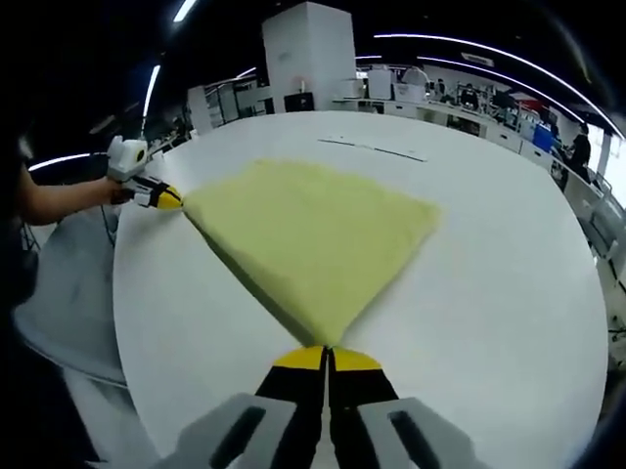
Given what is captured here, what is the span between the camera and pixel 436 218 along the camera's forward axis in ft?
0.729

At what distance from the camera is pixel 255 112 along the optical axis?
4.911 m

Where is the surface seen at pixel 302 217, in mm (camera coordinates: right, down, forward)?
(-23, -38, 236)

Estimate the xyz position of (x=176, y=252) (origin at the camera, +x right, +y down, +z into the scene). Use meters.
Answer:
(-0.190, 0.003, 0.221)

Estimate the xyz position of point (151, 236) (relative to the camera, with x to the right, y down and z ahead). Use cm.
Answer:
(-28.9, -2.3, 26.1)

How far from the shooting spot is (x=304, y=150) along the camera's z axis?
44.4 centimetres

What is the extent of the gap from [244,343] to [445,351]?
0.483 feet

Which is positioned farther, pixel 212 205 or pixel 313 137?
pixel 313 137

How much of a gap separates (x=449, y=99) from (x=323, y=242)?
18.828ft

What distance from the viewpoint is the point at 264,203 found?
0.271 meters

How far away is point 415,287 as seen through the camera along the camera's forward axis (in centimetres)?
15.8

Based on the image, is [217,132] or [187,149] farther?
[217,132]

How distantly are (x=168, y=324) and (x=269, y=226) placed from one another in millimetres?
156

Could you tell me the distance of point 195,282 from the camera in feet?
0.598

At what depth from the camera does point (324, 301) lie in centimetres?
15.5

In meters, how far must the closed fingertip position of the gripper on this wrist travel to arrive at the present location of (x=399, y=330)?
0.045

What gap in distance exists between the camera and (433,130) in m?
0.609

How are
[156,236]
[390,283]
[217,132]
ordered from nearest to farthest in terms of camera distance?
[390,283] → [156,236] → [217,132]

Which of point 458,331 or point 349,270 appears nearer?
point 458,331

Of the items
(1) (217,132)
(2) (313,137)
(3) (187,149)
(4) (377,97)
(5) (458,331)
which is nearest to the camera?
(5) (458,331)

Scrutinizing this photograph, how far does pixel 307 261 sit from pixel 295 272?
0.015m

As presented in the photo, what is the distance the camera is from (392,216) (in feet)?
0.732

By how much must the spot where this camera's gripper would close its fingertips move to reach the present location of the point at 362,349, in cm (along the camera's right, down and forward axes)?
(1.6, 1.2, 0.0)

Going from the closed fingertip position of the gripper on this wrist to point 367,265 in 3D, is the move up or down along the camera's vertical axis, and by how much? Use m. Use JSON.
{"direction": "up", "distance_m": 0.042}

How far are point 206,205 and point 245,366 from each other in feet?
0.889

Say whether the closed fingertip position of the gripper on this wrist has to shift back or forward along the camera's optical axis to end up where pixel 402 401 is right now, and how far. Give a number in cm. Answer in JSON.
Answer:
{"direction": "back", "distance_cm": 7.1}

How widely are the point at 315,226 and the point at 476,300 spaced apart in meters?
0.177
